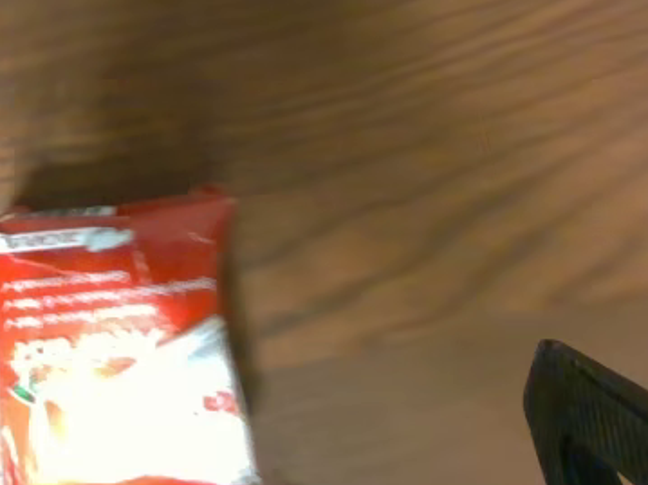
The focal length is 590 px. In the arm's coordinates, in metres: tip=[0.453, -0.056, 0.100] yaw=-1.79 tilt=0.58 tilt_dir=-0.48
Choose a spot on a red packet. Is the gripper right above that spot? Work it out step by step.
Red packet: at (123, 419)
Where the gripper would land: (199, 329)
Offset right in the picture: about -0.019 m
Offset up in the picture: about -0.024 m
Picture right, in the arm's axes = (cos(yaw), sin(yaw)) = (cos(-1.79), sin(-1.79)) = (-0.217, -0.976)
Picture up, in the arm's axes = (-sin(yaw), cos(yaw)) = (0.976, -0.217)
Move = offset right * picture right + offset up * picture up = -0.019 * (-0.217, -0.976) + (-0.024) * (0.976, -0.217) = (-0.019, 0.024) m
Goal = tip + move = (0.453, -0.056) + (-0.019, 0.024) = (0.434, -0.032) m
Distance to move = sqrt((-0.019)^2 + 0.024^2) = 0.031 m
Lined up (within 0.02 m)? 0.031 >= 0.02, so no
